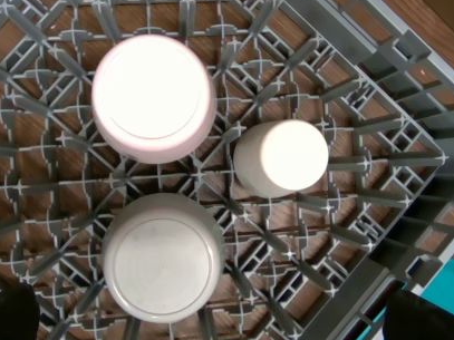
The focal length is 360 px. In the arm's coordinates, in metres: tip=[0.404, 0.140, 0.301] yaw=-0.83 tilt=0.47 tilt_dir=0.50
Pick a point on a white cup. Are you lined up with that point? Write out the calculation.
White cup: pixel (282, 147)
Where the gripper would land: (181, 216)
Gap right in the image ≈ 0.080 m
Gap up in the image ≈ 0.057 m
Image right, in the arm's axes = (cos(yaw), sin(yaw)) = (cos(-0.83), sin(-0.83)) = (0.675, -0.738)
Image up, in the arm's axes = (-sin(yaw), cos(yaw)) = (0.738, 0.675)
Move = gap right × image right + gap up × image up = 0.080 × (0.675, -0.738) + 0.057 × (0.738, 0.675) = (0.096, -0.021) m
Target = tip + move = (0.404, 0.140) + (0.096, -0.021) = (0.500, 0.119) m
Length of the move = √(0.096² + (-0.021)²) = 0.098 m
Lined up (within 0.02 m)? 0.098 ≥ 0.02, so no
